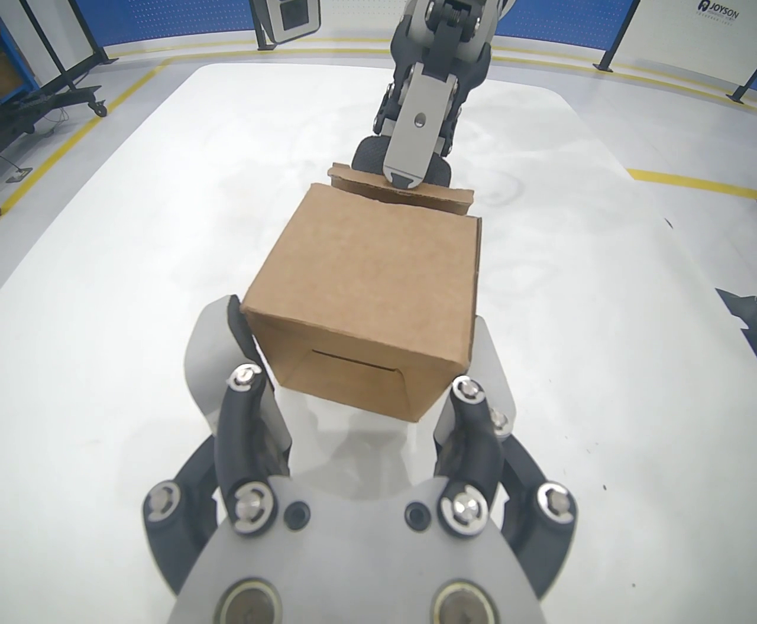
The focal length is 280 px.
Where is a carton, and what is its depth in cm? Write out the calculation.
Pixel: (366, 283)
Edge pixels: (254, 278), (473, 326)
Span in pixels = sqrt((473 - 254)**2 + (326 - 278)**2) = 224 px
Real span ~ 7.8 cm
Depth = focal length * real span / span in pixels = 280 * 7.8 / 224 = 9.8 cm
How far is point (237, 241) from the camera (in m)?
0.226
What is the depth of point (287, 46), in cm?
228.6
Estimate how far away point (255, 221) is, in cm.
23.8
